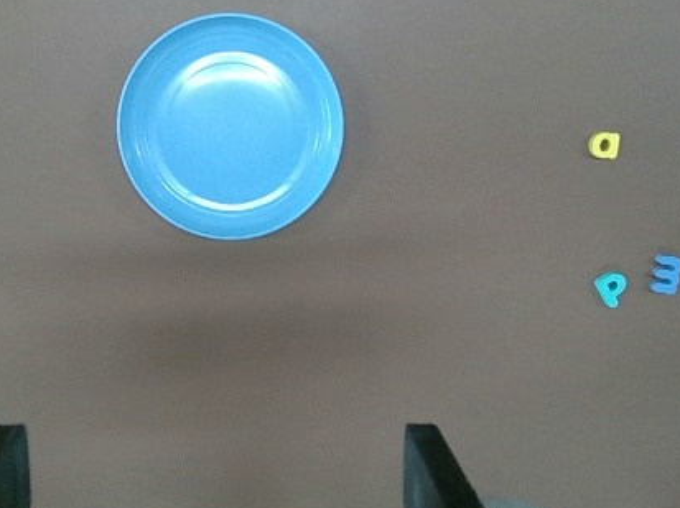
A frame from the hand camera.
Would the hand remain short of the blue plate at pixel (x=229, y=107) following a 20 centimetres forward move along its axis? Yes.
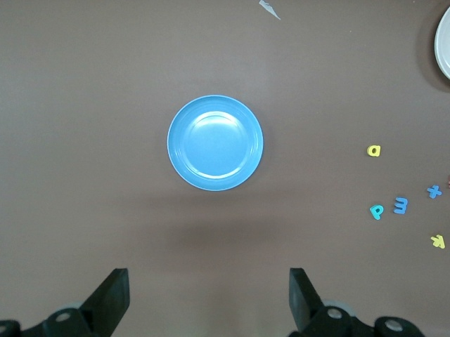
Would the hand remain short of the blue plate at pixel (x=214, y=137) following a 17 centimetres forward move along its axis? Yes.
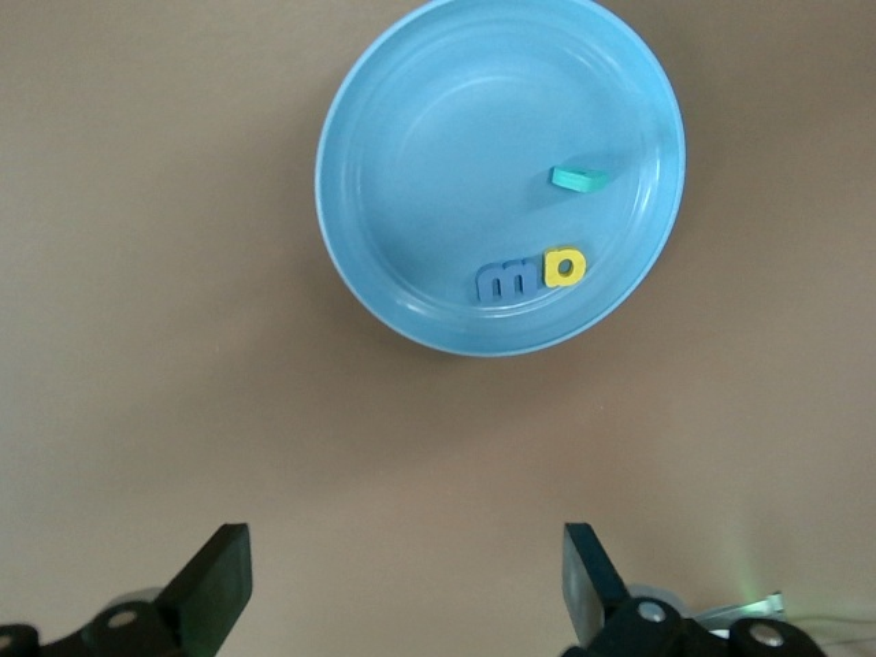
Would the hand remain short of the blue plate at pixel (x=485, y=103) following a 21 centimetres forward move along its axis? No.
